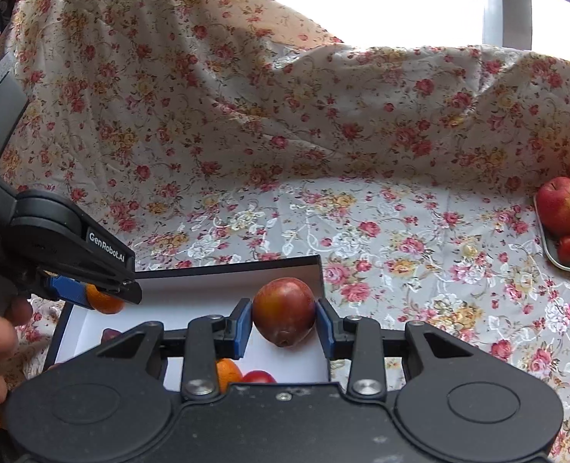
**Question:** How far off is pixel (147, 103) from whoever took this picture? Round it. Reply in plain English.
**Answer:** In this image, the depth of pixel (147, 103) is roughly 15in.

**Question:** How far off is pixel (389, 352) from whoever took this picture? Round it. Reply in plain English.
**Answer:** In this image, the depth of pixel (389, 352) is roughly 3in.

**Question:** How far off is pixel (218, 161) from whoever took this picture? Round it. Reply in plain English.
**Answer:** In this image, the depth of pixel (218, 161) is roughly 18in.

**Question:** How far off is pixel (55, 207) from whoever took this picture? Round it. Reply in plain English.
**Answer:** In this image, the depth of pixel (55, 207) is roughly 4in.

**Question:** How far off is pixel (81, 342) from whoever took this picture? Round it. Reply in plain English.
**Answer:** In this image, the depth of pixel (81, 342) is roughly 11in.

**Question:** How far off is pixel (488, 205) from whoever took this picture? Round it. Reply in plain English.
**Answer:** In this image, the depth of pixel (488, 205) is roughly 13in.

